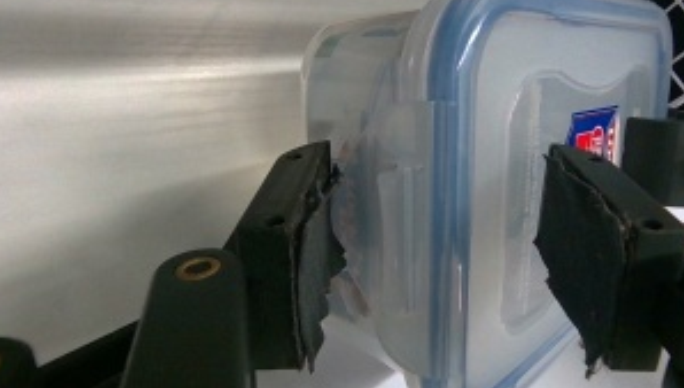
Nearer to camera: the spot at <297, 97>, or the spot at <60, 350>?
Should be the spot at <60, 350>.
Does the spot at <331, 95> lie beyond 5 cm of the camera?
yes
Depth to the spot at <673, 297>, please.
6.5 cm, roughly.
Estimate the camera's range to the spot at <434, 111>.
7.8 cm from the camera.
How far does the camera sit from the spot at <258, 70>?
Somewhere near 16.5 cm.
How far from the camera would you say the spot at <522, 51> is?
About 8.9 cm.
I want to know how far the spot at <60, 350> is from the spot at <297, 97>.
9.9 cm or so.
